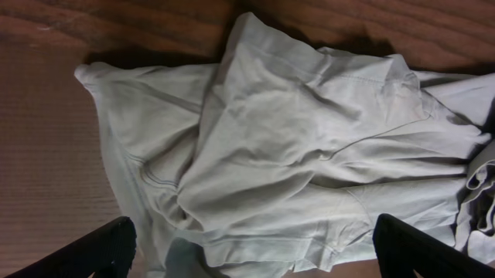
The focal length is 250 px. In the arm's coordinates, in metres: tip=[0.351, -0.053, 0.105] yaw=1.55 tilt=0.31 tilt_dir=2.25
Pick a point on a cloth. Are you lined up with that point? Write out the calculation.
Cloth: pixel (299, 171)
Going straight down, the gripper lands at: (217, 151)
Error right in the picture ≈ 0.068 m
Error up in the picture ≈ -0.023 m
Picture right, in the arm's axes = (cos(yaw), sin(yaw)) = (cos(1.55), sin(1.55)) = (0.021, 1.000)
Picture up, in the arm's axes = (-sin(yaw), cos(yaw)) = (-1.000, 0.021)
Move = error right × picture right + error up × picture up = 0.068 × (0.021, 1.000) + (-0.023) × (-1.000, 0.021) = (0.024, 0.068) m
New position = tip + move = (0.351, -0.053) + (0.024, 0.068) = (0.375, 0.015) m
Length of the move = √(0.024² + 0.068²) = 0.072 m
Lined up (within 0.02 m)? 0.072 ≥ 0.02, so no
